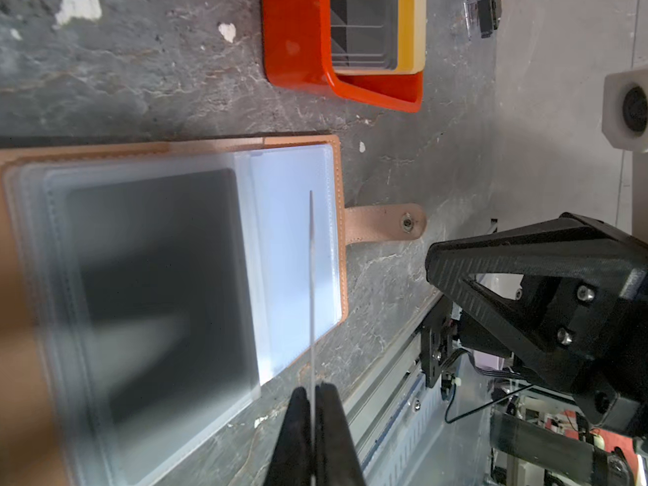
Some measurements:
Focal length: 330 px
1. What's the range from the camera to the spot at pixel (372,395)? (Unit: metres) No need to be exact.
0.26 m or so.
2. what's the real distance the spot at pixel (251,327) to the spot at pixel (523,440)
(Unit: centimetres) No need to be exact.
Looks like 86 cm.
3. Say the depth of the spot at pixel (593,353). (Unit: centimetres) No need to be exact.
15 cm, roughly.
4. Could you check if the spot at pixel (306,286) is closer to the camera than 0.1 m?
no
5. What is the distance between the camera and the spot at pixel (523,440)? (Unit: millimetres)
764 mm from the camera.
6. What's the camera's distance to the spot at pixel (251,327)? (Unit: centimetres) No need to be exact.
The depth is 14 cm.
